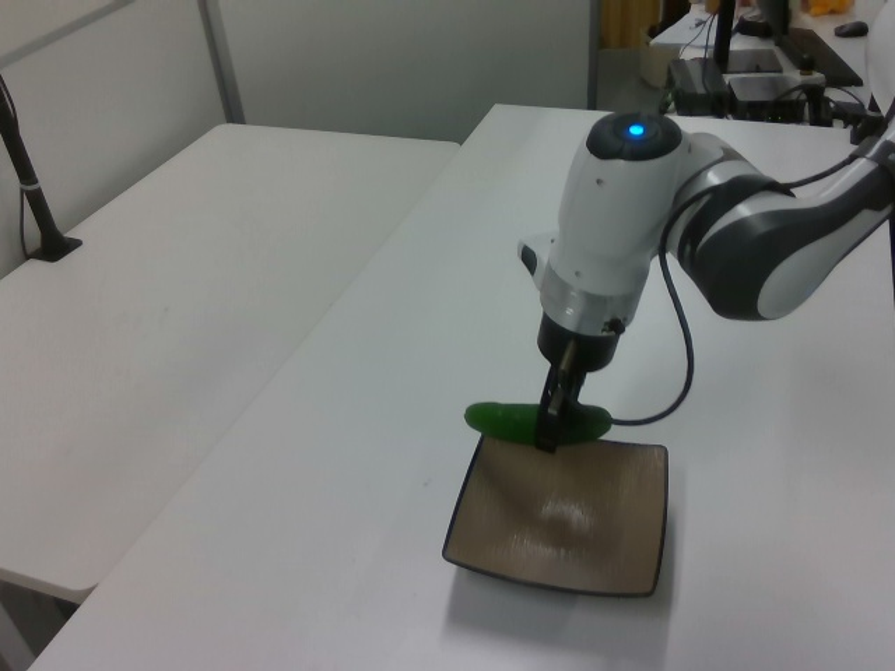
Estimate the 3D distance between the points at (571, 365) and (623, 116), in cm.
22.9
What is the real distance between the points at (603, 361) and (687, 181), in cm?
18.1
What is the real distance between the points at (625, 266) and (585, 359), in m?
0.11
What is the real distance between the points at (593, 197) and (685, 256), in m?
0.10
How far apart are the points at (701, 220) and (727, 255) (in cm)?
4.1
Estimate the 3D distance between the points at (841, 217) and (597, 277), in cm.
18.7
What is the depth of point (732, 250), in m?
0.65
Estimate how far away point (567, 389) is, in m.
0.80
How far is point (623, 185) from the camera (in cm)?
64.2
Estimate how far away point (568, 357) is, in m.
0.77
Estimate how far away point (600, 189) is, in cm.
65.1
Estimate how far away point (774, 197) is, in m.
0.66
